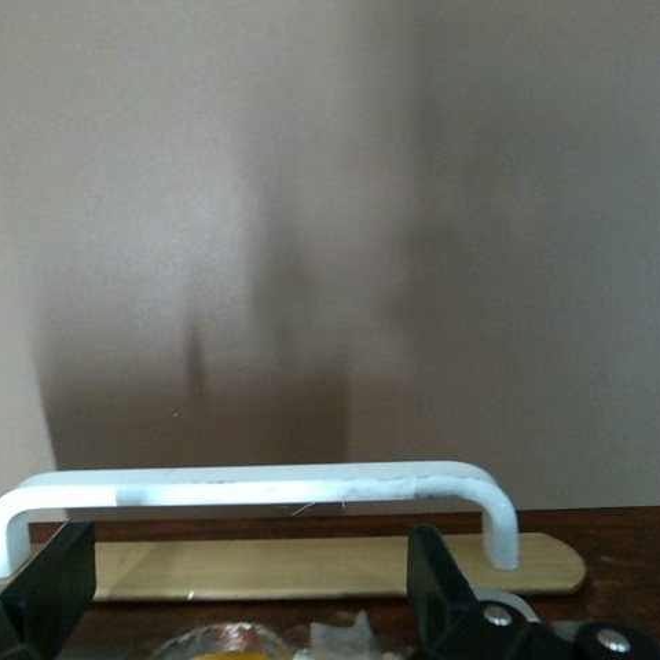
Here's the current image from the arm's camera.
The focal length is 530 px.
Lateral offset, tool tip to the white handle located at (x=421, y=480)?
To be in line with the white handle located at (x=421, y=480), the fingertips should slide 5.1 centimeters right.
